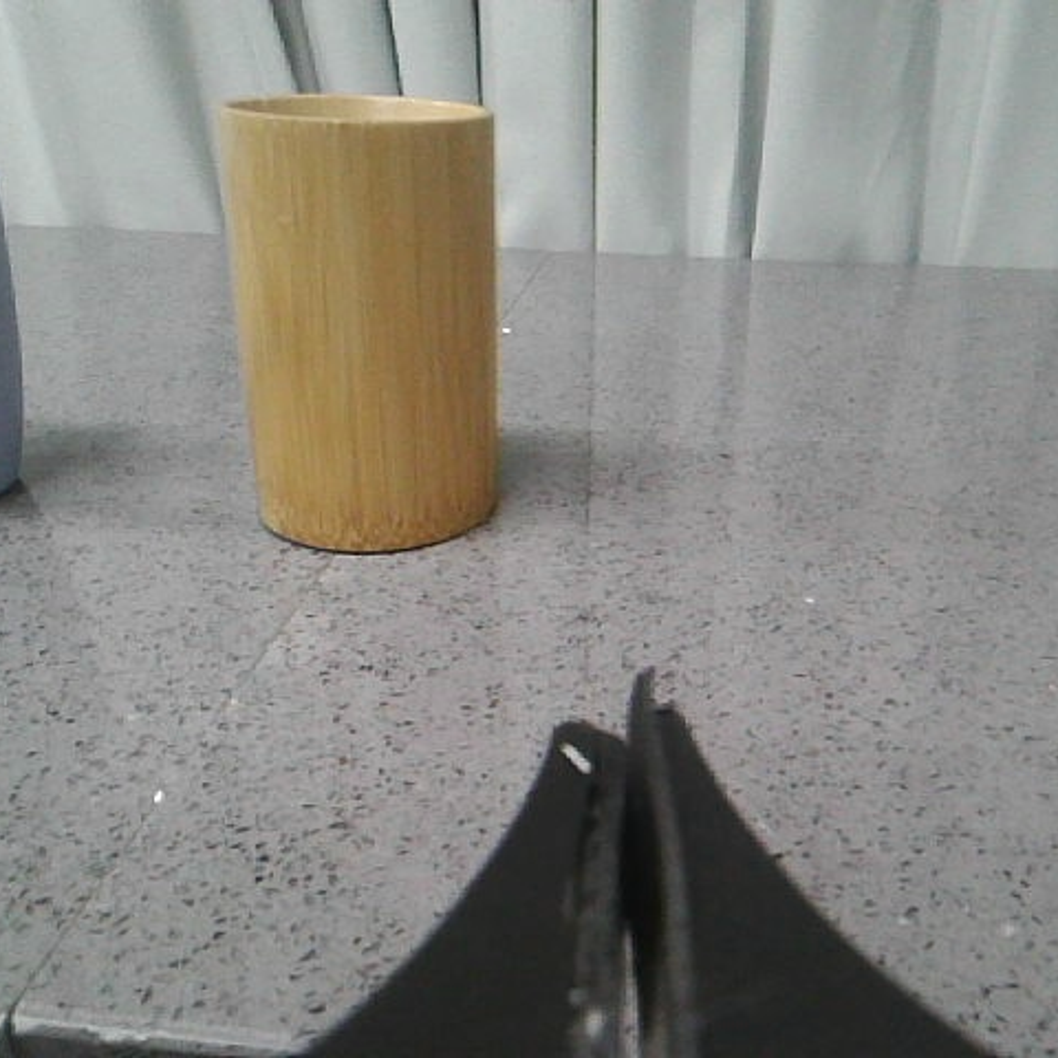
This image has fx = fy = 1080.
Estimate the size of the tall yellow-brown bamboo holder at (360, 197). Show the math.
True size ≈ 14.8 cm
Opposite edges: (356, 99), (366, 550)
Size in the image = √((366 - 356)² + (550 - 99)²) = 451 px
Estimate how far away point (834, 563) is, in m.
0.346
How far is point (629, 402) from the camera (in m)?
0.482
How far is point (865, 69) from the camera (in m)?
0.682
